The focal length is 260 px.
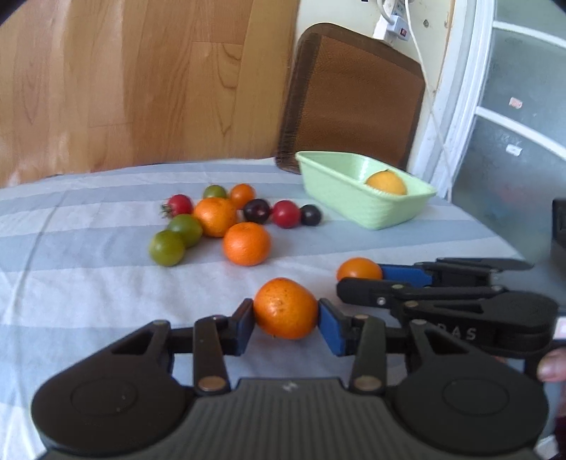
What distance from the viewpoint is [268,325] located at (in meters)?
0.134

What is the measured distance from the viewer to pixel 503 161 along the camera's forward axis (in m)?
0.456

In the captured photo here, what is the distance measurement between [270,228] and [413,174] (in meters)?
0.607

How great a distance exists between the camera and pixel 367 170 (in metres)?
0.443

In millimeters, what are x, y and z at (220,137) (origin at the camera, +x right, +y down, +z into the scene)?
(-128, -196, 448)

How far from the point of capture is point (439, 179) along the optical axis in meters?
0.643

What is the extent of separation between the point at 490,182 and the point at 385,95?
1.107 feet

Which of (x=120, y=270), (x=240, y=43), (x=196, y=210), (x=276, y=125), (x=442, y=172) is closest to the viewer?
(x=120, y=270)

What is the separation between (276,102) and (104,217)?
36.4 cm

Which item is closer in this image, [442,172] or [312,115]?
[312,115]

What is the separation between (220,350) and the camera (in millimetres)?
76

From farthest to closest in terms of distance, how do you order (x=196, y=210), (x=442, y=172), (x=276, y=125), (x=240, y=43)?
(x=442, y=172) > (x=276, y=125) > (x=240, y=43) > (x=196, y=210)

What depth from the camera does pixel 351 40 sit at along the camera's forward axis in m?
0.389

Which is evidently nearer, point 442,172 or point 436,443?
point 436,443

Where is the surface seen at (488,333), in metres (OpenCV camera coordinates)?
(0.090, 0.041, 0.089)

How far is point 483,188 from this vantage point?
0.530m

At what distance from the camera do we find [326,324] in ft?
0.417

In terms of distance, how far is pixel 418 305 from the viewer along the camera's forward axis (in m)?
0.121

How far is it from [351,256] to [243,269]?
0.352 feet

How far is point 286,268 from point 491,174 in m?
0.608

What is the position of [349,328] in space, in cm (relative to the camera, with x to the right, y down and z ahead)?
(2.5, 3.6, 10.6)

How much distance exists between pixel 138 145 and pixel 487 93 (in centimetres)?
80.0

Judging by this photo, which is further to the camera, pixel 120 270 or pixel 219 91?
pixel 219 91
